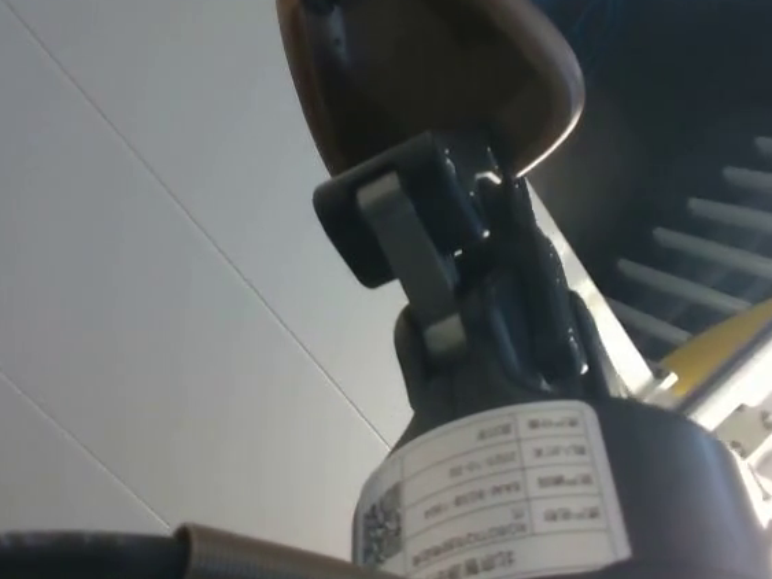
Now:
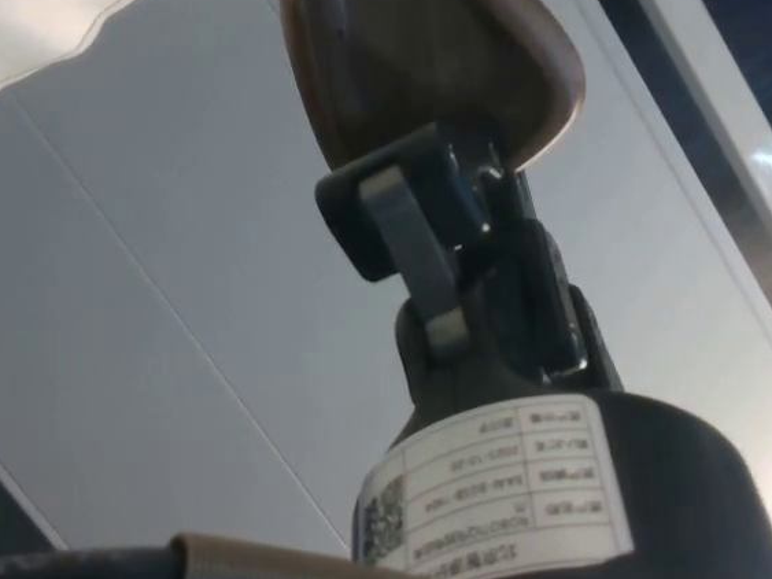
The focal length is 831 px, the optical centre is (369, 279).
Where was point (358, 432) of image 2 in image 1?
[147, 397]
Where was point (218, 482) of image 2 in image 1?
[11, 473]
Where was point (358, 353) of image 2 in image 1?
[136, 323]
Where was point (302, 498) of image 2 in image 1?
[100, 471]
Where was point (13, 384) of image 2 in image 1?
out of view
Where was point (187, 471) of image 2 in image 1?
out of view
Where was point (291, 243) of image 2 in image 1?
[52, 227]
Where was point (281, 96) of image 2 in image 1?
[21, 84]
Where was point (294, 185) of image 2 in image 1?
[47, 170]
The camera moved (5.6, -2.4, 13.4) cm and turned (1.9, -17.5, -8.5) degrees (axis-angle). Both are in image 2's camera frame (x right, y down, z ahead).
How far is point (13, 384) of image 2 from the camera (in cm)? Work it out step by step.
Match in image 1: out of view, so can't triangulate
Estimated depth ≈ 136.9 cm
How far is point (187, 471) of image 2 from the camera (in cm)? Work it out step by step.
Match in image 1: out of view, so can't triangulate
Estimated depth ≈ 141.2 cm
